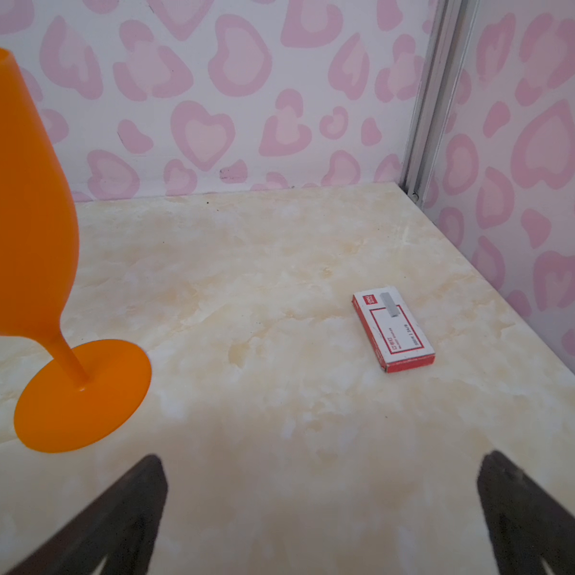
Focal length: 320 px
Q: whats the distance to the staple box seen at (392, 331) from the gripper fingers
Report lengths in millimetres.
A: Straight-line range from the fingertips to the staple box seen at (392, 331): 162 millimetres.
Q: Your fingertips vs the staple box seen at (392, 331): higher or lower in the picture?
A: The fingertips are lower in the picture.
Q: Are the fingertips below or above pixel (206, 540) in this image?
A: The fingertips appear above pixel (206, 540) in the image.
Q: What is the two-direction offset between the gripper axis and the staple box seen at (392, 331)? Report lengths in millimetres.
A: To line the gripper up with the staple box seen at (392, 331) in its own frame, it should move 54 millimetres to the right and 49 millimetres down.
